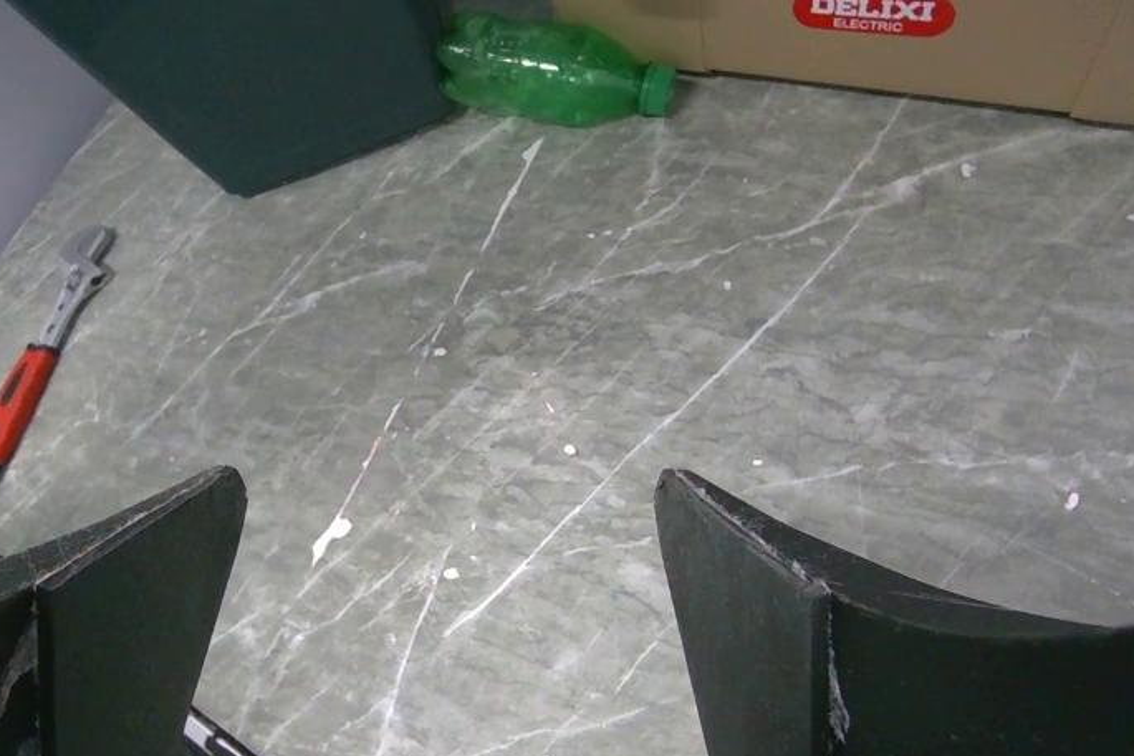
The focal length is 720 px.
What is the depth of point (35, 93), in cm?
70.2
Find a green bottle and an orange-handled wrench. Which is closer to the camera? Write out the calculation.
Green bottle: pixel (553, 73), depth ≈ 47.3 cm
Orange-handled wrench: pixel (17, 397), depth ≈ 57.0 cm
Compare the depths: 47.3 < 57.0
Closer: green bottle
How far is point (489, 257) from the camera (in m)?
0.481
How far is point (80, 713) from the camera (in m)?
0.090
